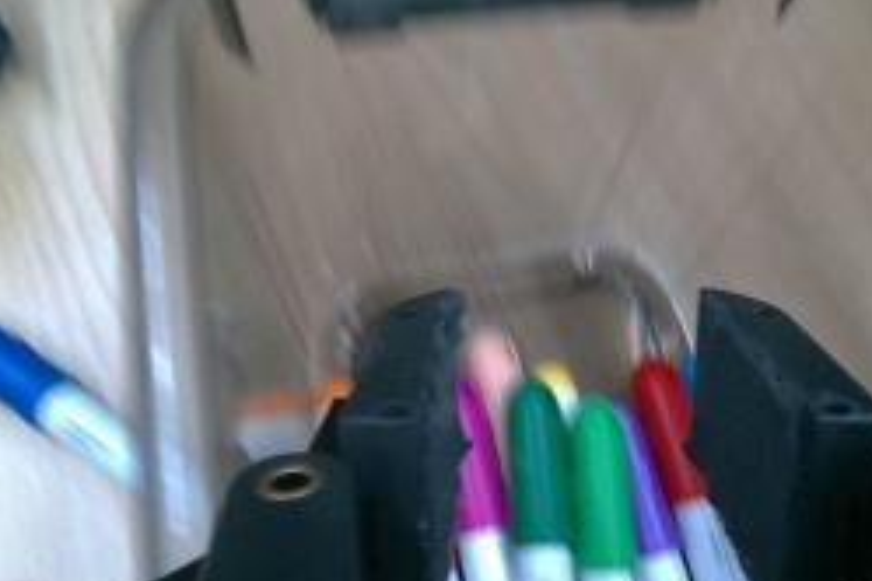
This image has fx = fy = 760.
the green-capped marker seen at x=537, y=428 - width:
0.015 m.
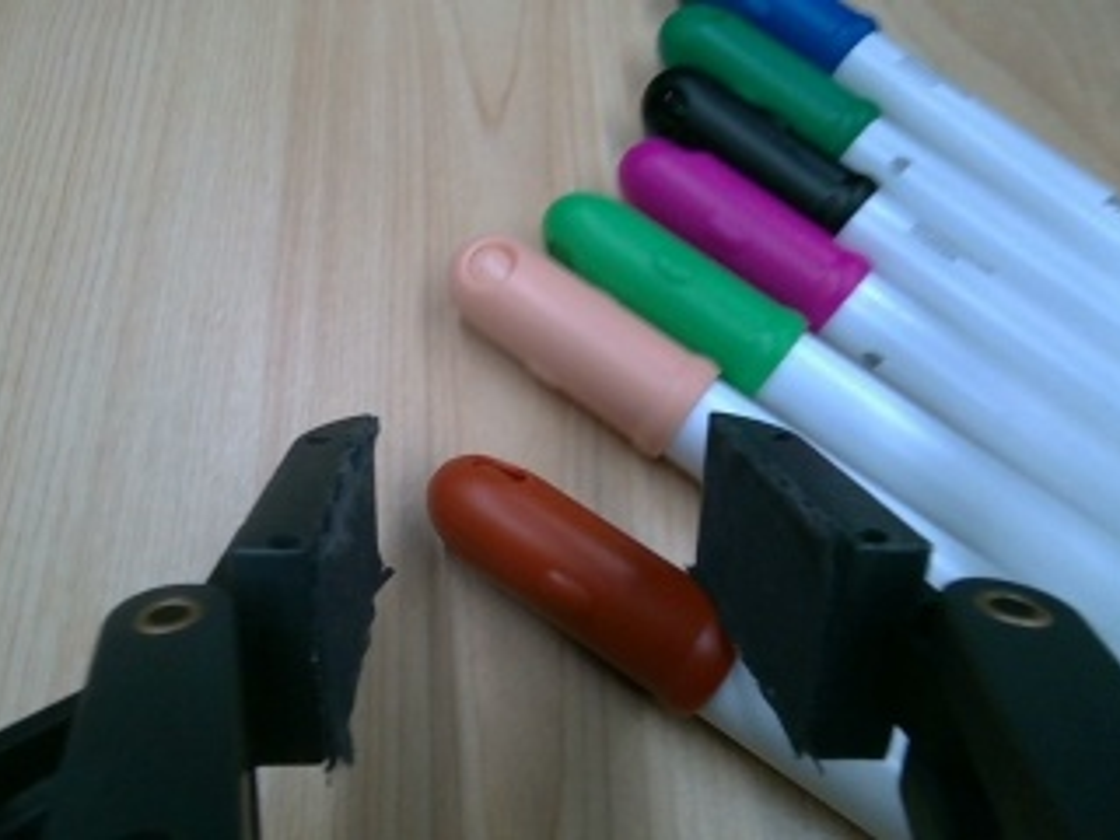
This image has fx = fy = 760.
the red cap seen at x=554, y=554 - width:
0.016 m.
